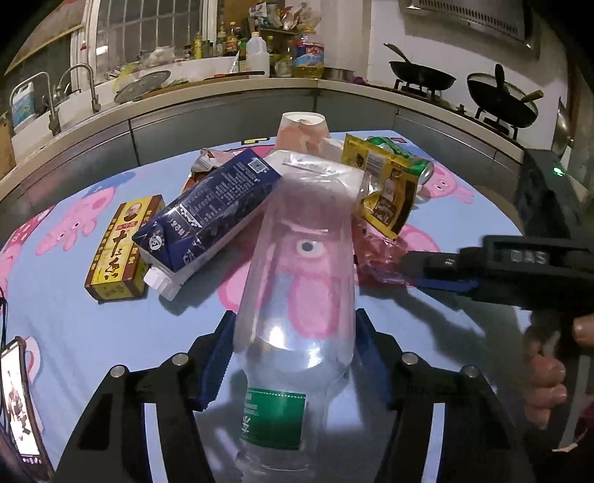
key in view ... Nope
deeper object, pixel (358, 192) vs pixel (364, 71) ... Pixel (364, 71)
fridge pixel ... Not in frame
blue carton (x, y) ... (208, 212)
